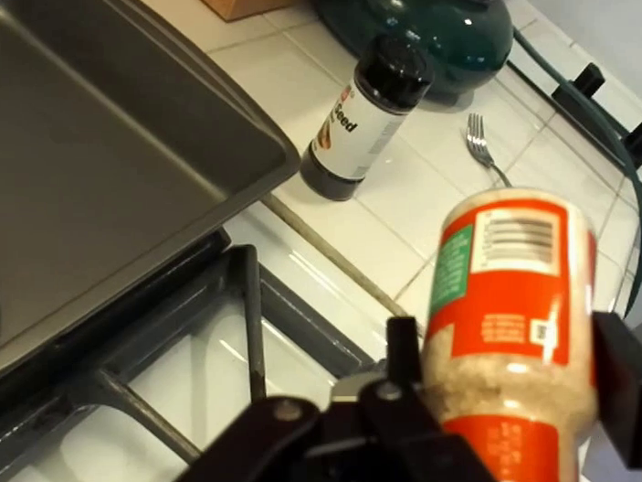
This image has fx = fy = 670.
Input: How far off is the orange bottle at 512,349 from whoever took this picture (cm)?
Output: 13.5 cm
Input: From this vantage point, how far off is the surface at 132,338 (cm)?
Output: 33.2 cm
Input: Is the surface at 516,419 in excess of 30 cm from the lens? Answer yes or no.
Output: no
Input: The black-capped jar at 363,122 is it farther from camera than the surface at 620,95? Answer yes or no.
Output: no
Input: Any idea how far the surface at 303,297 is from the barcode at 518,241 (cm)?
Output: 25.9 cm
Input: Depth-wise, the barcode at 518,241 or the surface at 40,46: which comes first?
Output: the barcode at 518,241
